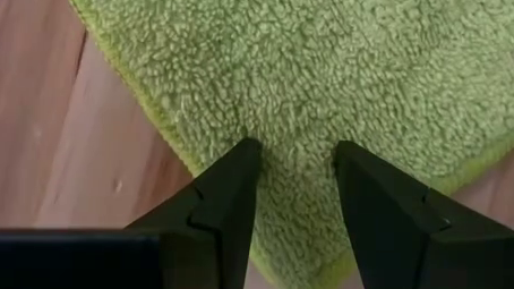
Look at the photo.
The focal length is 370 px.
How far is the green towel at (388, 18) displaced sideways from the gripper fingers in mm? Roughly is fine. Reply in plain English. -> Maybe 24 millimetres right.
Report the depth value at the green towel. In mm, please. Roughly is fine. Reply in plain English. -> The green towel sits about 106 millimetres away.
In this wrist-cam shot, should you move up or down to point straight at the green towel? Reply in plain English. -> Up, as the camera sees it.
